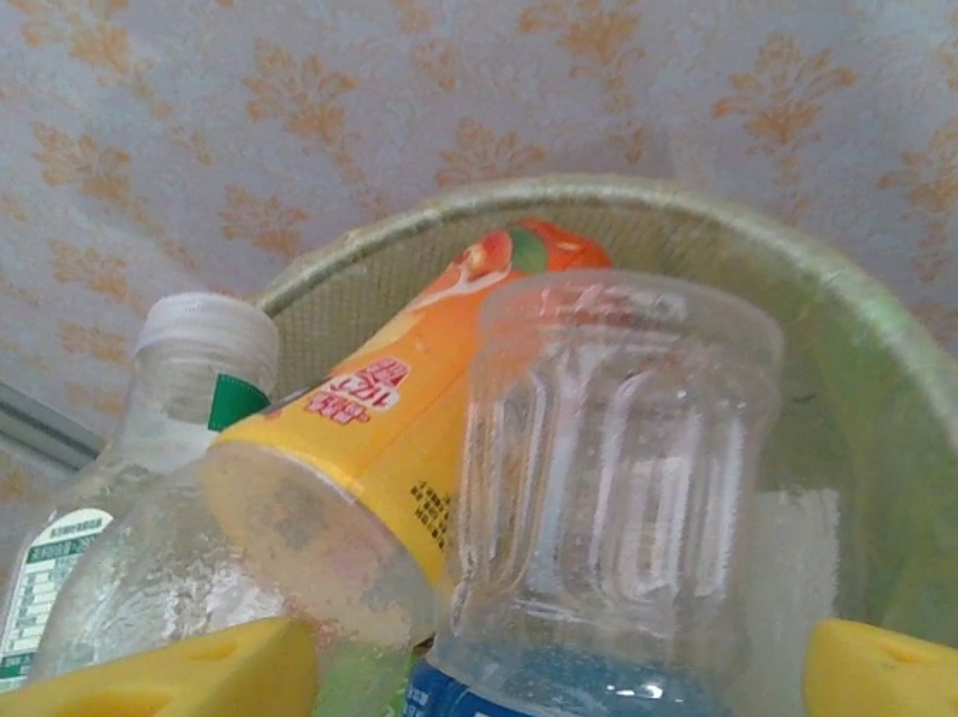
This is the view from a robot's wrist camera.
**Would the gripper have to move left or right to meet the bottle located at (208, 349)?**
left

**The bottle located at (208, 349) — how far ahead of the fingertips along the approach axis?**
0.12 metres

